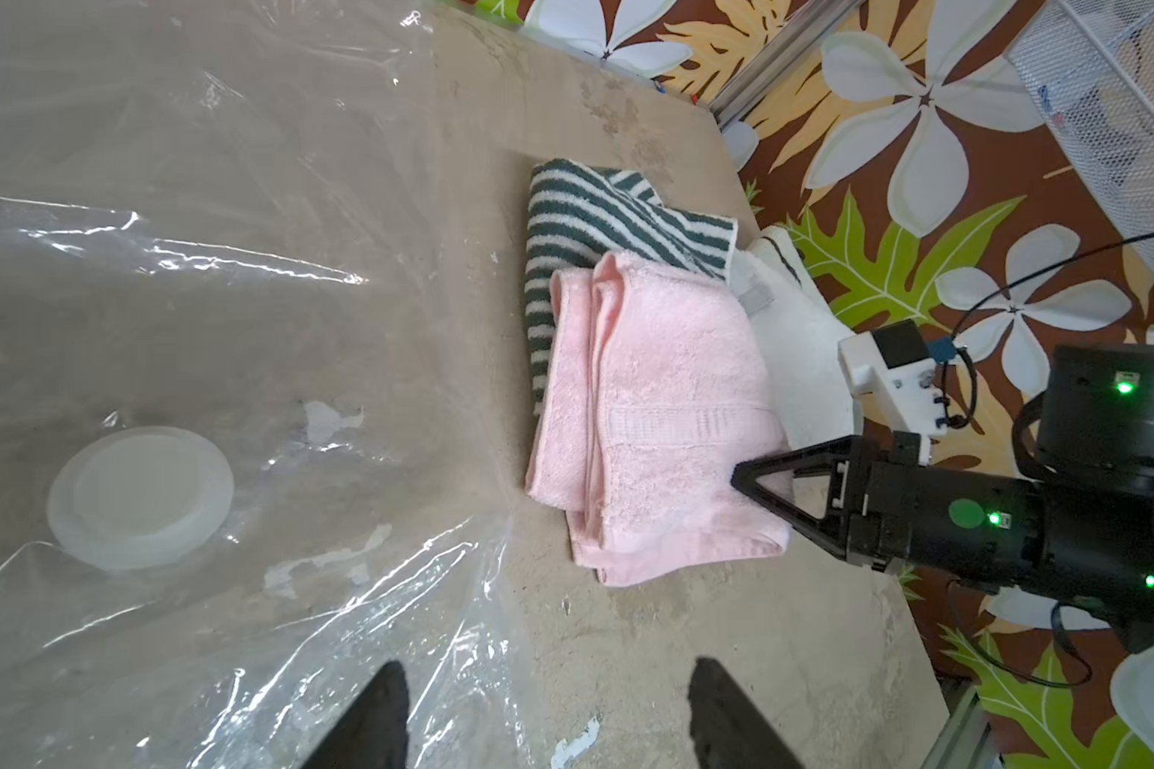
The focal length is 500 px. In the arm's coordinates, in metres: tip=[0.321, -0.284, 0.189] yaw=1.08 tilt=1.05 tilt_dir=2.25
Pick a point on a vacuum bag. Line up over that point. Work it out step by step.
Vacuum bag: pixel (114, 273)
Where the gripper would land: (335, 678)
Gap right in the image: about -0.125 m
Gap up in the image: about 0.153 m
Image right, in the arm's axes = (cos(yaw), sin(yaw)) = (cos(1.08), sin(1.08)) = (0.471, 0.882)
Image up, in the arm's axes = (-sin(yaw), cos(yaw)) = (-0.882, 0.471)
Move = gap right * image right + gap up * image up = -0.125 * (0.471, 0.882) + 0.153 * (-0.882, 0.471) = (-0.194, -0.038) m
New position = tip + move = (0.321, -0.284) + (-0.194, -0.038) = (0.127, -0.322) m
Length of the move = sqrt((-0.194)^2 + (-0.038)^2) = 0.198 m
Lined up before the move (within 0.02 m)? 0.198 >= 0.02, so no
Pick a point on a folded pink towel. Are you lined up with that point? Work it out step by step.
Folded pink towel: pixel (661, 421)
Where the gripper would land: (335, 678)
Gap right in the image: about 0.157 m
Gap up in the image: about 0.135 m
Image right, in the arm's axes = (cos(yaw), sin(yaw)) = (cos(1.08), sin(1.08)) = (0.471, 0.882)
Image up, in the arm's axes = (-sin(yaw), cos(yaw)) = (-0.882, 0.471)
Move = gap right * image right + gap up * image up = 0.157 * (0.471, 0.882) + 0.135 * (-0.882, 0.471) = (-0.045, 0.202) m
New position = tip + move = (0.321, -0.284) + (-0.045, 0.202) = (0.276, -0.082) m
Length of the move = sqrt((-0.045)^2 + 0.202^2) = 0.207 m
Lined up (within 0.02 m)? 0.207 >= 0.02, so no
